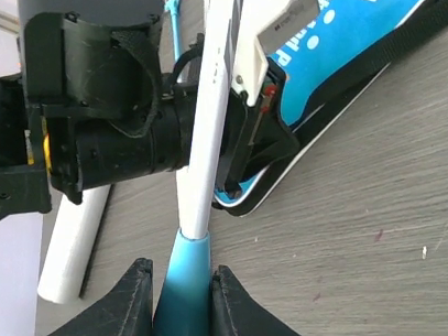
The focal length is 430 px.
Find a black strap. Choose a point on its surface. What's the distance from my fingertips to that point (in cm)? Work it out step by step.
Where the fingertips would meet: at (181, 273), depth: about 14.9 cm
Black strap: at (434, 18), depth: about 30.7 cm
Ahead = object depth - fingertip depth = 30.7 - 14.9 = 15.8 cm
Right of the fingertips: about 17.9 cm
Down from the fingertips: about -16.4 cm
Distance = sqrt(ahead^2 + right^2 + down^2) = sqrt(15.8^2 + 17.9^2 + (-16.4)^2) = 29.0 cm
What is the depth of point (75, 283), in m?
0.68
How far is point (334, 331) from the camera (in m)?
0.34
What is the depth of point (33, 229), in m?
0.95
